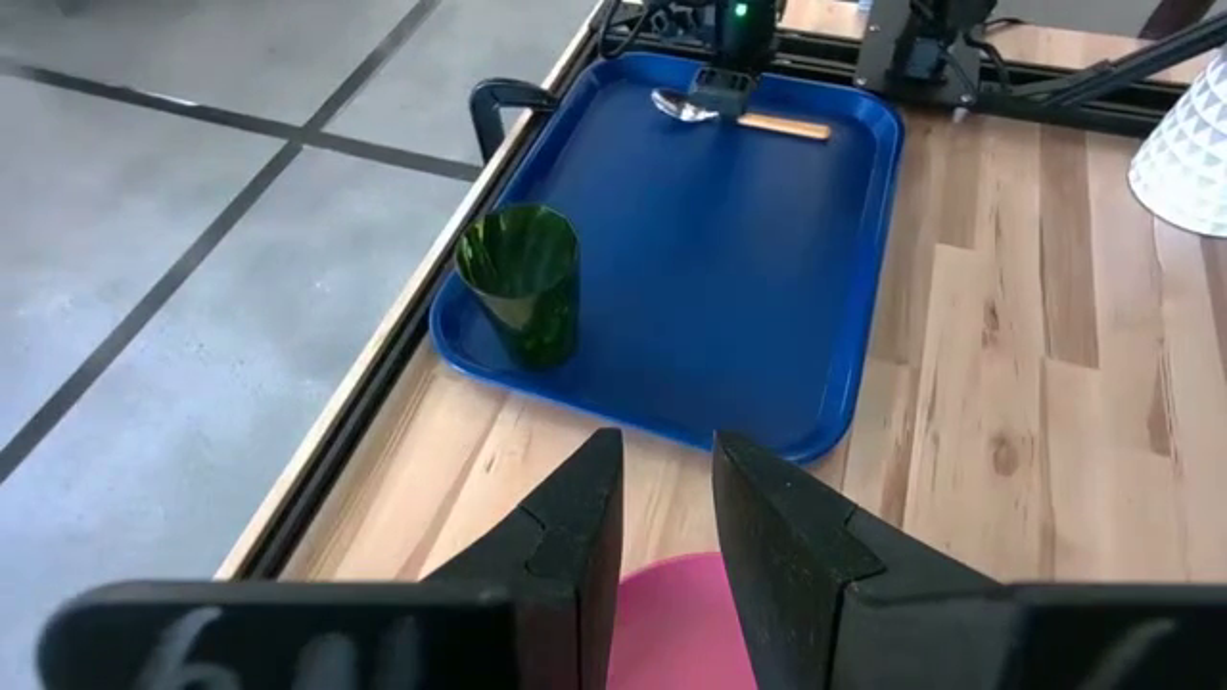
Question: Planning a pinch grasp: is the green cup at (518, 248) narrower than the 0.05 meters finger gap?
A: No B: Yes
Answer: A: No

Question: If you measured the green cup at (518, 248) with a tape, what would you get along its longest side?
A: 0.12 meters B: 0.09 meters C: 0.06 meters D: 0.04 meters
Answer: A: 0.12 meters

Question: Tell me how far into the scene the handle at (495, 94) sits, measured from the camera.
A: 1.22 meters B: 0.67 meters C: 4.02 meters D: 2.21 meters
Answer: B: 0.67 meters

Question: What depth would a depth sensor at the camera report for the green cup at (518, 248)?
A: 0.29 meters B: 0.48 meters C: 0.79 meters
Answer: B: 0.48 meters

